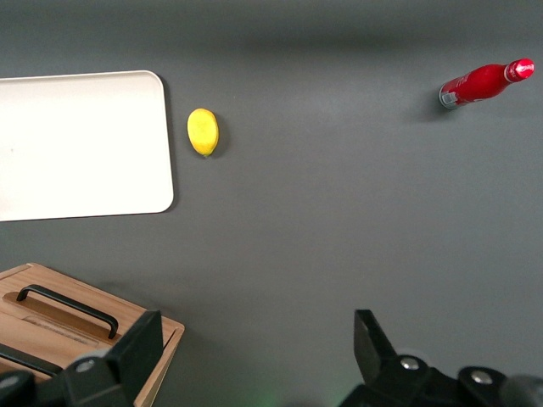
Question: How long is the lemon, measured along its longest visible side? A rough figure will do.
Answer: 8 cm.

Question: I need the width of the lemon. A rough figure will do.
Answer: 5 cm.

Question: Find the depth of the lemon. A rough figure will do.
Answer: 59 cm.

